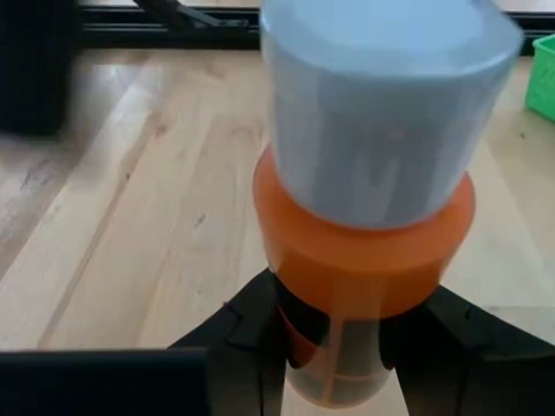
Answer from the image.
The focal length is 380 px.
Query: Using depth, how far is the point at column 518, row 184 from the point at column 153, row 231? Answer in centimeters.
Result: ~25.5 cm
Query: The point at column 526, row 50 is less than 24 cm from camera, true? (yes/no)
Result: No
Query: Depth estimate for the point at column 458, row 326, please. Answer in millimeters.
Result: ~64 mm
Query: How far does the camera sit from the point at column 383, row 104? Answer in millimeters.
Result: ~36 mm
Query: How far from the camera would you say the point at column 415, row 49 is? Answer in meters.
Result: ~0.036 m
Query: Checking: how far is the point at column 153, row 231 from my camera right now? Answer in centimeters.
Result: ~24.3 cm
